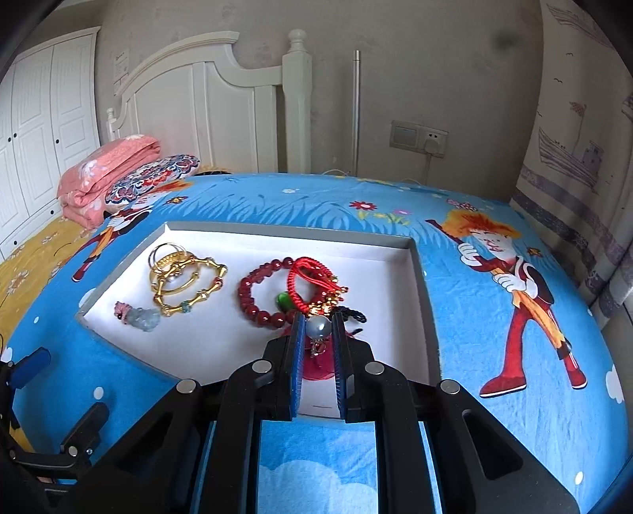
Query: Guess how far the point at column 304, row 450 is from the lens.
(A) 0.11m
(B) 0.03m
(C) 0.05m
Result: (A)
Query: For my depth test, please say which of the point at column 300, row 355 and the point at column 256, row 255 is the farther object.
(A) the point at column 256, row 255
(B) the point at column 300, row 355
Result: (A)
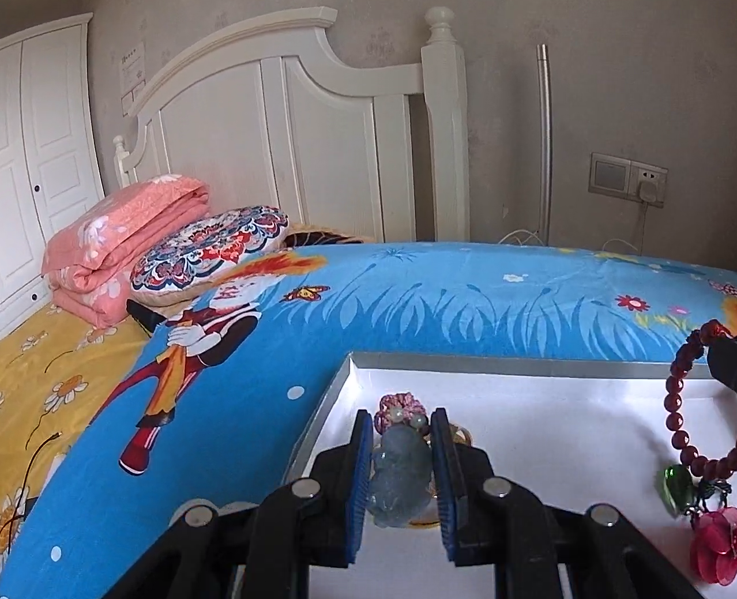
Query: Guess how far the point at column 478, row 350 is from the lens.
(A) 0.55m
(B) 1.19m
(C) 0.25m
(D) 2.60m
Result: (C)
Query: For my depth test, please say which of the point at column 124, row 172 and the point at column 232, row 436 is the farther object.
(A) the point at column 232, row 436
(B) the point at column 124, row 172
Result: (B)
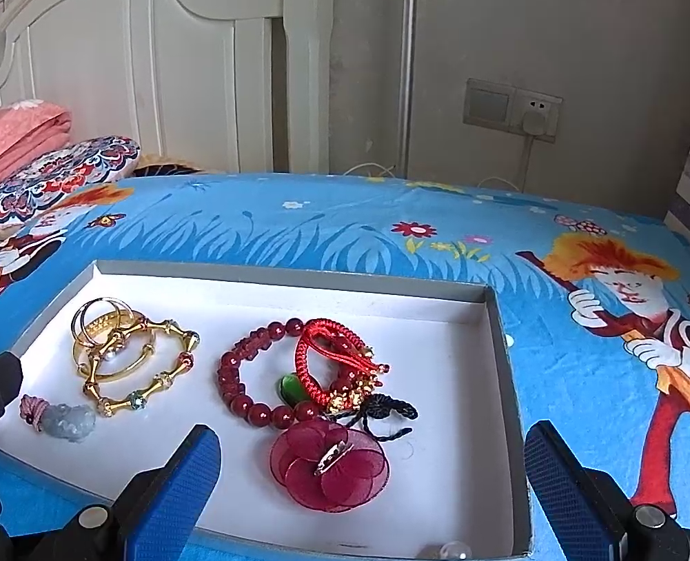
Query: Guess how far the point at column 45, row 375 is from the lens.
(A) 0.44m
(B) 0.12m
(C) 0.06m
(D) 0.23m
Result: (D)
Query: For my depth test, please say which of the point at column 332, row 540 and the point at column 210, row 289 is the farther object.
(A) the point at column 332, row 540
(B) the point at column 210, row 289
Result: (B)
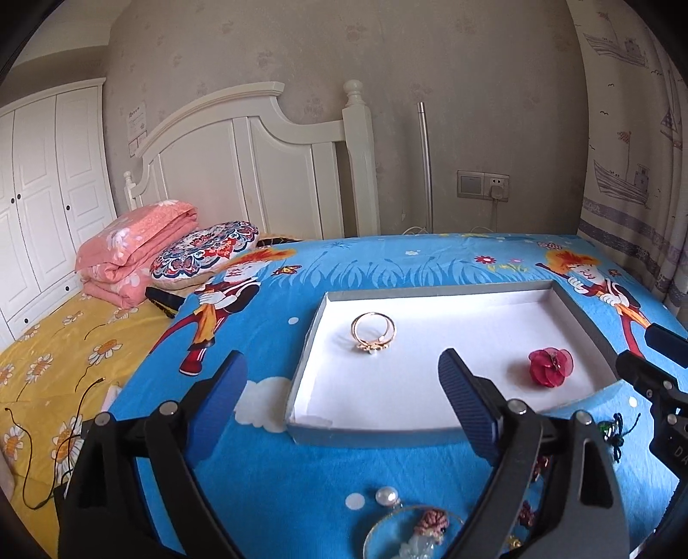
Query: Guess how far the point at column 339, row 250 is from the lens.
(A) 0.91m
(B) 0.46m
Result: (B)
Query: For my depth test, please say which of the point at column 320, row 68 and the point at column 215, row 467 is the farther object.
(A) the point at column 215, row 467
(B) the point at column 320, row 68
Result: (B)
